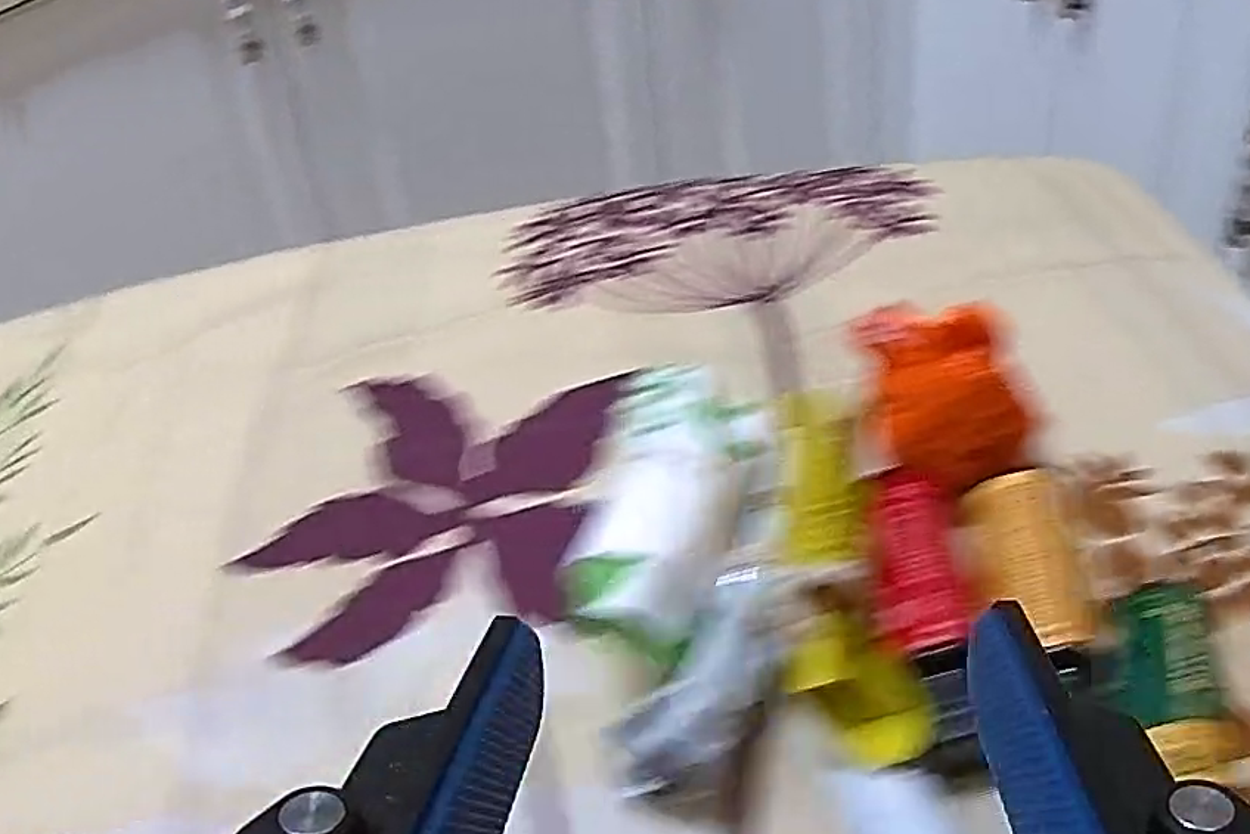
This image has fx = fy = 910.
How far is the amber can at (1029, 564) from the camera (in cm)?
20.2
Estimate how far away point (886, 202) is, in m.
0.358
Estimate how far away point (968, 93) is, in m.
1.047
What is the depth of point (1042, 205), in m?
0.353
